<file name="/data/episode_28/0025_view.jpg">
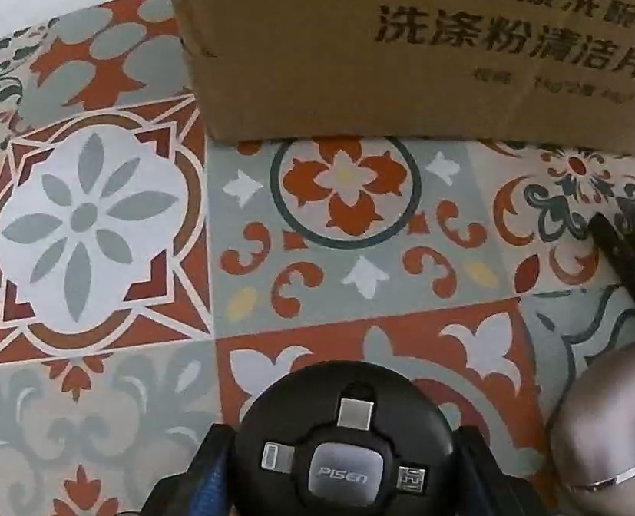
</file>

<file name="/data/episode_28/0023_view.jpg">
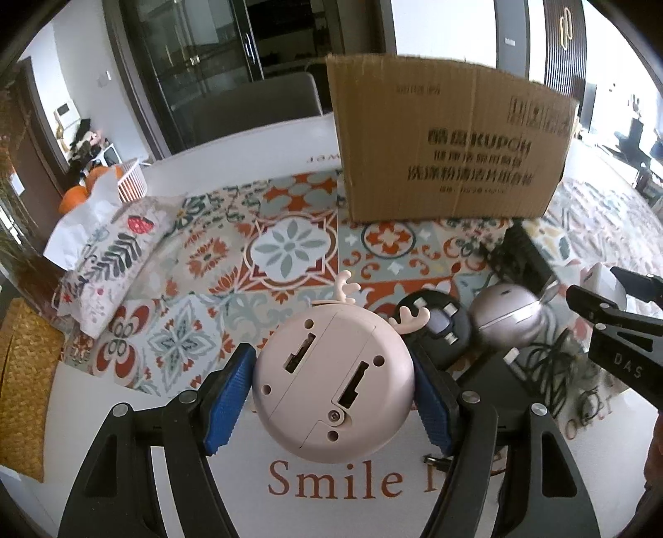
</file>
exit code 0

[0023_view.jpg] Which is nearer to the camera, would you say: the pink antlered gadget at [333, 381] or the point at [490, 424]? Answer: the point at [490, 424]
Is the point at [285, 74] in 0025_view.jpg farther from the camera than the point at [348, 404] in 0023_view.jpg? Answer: yep
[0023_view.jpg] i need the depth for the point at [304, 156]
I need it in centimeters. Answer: 35.7 cm
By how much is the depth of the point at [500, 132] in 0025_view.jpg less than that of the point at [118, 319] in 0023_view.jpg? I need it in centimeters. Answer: 5.8 cm
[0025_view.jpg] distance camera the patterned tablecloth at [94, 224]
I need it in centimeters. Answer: 14.8 cm
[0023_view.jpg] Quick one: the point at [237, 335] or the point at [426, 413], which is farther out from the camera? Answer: the point at [237, 335]
